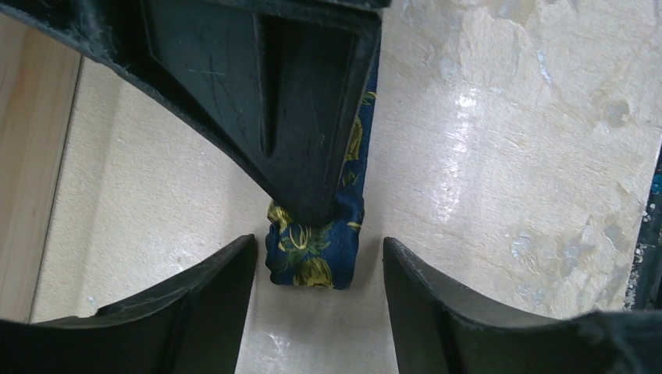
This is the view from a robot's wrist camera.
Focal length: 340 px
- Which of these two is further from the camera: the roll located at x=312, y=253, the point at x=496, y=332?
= roll located at x=312, y=253
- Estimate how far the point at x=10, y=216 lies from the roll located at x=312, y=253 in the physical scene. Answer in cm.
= 12.3
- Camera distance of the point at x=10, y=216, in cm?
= 13.5
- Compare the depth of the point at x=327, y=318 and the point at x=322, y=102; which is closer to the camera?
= point at x=322, y=102
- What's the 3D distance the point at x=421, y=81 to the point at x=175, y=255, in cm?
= 13.9
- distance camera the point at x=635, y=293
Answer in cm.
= 15.6
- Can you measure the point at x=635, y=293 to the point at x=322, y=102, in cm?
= 17.6
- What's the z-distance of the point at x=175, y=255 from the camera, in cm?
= 15.4
